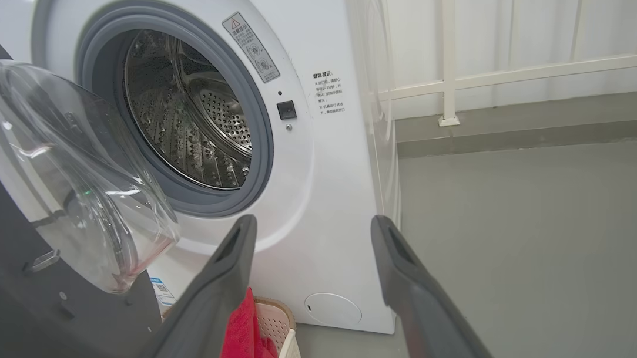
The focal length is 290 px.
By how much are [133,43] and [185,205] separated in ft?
0.876

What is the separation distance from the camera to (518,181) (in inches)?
33.84

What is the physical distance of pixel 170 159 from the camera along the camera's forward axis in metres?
0.555

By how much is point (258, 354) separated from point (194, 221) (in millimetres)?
245

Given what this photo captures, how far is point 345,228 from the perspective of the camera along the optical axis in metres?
0.400

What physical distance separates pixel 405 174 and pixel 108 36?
0.902 metres

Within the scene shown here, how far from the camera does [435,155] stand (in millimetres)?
1073

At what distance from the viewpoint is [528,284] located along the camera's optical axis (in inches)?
21.80

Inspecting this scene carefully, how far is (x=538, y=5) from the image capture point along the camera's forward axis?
0.875 m

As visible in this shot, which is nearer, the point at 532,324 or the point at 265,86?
the point at 265,86

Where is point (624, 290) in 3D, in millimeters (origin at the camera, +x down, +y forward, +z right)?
(193, 500, 530)

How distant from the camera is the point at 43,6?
0.339 metres

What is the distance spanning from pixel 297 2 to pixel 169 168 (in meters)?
0.397

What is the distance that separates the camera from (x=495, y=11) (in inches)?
35.60

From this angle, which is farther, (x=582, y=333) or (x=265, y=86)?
(x=582, y=333)

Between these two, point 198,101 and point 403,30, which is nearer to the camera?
point 198,101

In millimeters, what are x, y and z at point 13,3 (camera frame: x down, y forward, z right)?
(-231, 336, -400)
